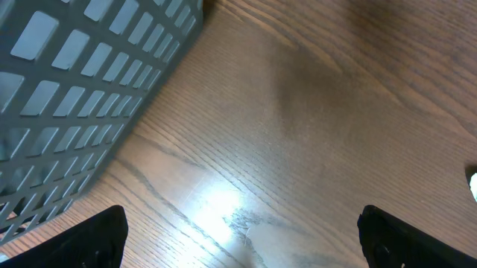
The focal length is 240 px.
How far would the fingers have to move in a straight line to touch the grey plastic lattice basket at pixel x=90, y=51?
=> 0.148 m
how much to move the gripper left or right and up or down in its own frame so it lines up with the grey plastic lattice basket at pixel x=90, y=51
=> left: 0.099 m; up: 0.052 m
